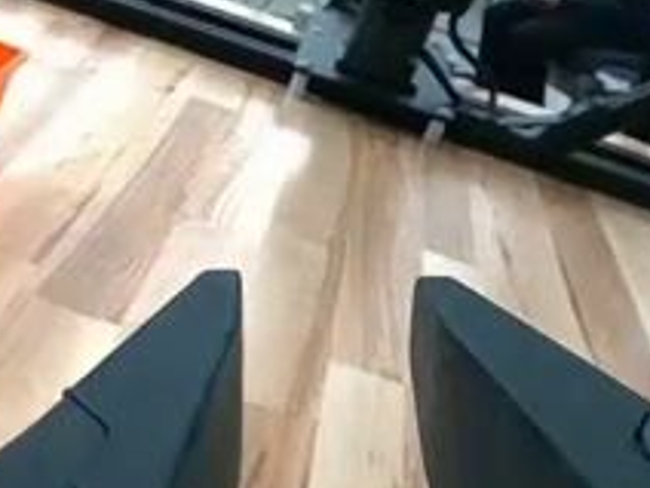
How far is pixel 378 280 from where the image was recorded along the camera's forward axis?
1.700ft

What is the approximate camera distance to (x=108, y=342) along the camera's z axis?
0.395 meters

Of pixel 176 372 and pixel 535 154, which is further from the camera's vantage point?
pixel 535 154

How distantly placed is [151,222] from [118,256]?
0.146 ft

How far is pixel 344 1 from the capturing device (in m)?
0.816

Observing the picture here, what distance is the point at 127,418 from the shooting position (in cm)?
7.1

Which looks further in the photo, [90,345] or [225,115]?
[225,115]

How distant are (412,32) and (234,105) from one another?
15.8 cm

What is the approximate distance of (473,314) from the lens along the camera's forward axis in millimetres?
97

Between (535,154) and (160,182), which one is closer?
(160,182)

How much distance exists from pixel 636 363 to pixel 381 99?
0.289m

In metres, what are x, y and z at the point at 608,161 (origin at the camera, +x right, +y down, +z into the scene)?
(0.214, -0.064, 0.769)

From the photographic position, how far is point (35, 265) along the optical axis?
0.424 m

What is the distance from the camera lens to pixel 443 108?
742 millimetres

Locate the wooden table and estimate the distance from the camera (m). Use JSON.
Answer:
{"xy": [280, 210], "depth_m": 0.555}

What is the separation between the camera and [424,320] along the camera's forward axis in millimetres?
103

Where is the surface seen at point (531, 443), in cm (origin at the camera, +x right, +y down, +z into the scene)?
(1.5, 1.5, 7.7)

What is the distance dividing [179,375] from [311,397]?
1.095ft
